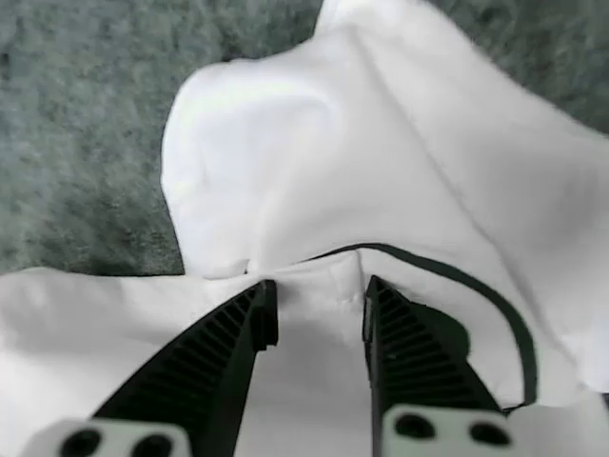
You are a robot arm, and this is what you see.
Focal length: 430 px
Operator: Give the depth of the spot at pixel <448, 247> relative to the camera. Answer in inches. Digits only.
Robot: 5.2
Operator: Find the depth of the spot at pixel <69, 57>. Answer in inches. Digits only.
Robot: 4.5
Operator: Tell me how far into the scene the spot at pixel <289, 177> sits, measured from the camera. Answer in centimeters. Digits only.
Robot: 12.9
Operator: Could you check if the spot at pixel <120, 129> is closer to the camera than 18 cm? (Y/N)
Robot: Y
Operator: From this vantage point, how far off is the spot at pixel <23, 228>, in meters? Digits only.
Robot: 0.135
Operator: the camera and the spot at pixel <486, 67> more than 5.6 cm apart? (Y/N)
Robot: Y
